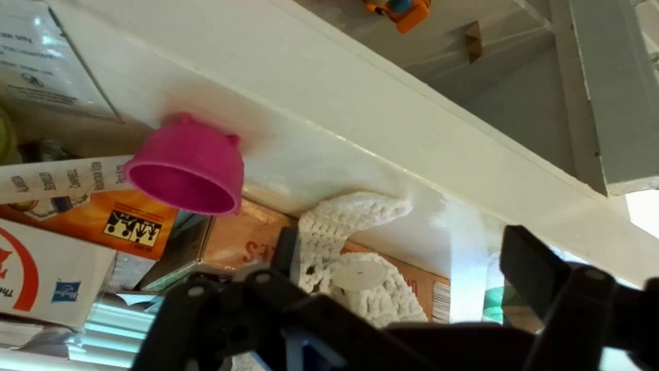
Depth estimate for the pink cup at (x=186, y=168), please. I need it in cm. 17.2 centimetres
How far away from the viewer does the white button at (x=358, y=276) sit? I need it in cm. 23.9 centimetres
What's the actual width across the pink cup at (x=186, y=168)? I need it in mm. 50 millimetres
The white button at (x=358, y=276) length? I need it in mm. 35 millimetres
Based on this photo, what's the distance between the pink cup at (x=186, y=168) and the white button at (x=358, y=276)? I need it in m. 0.125 metres
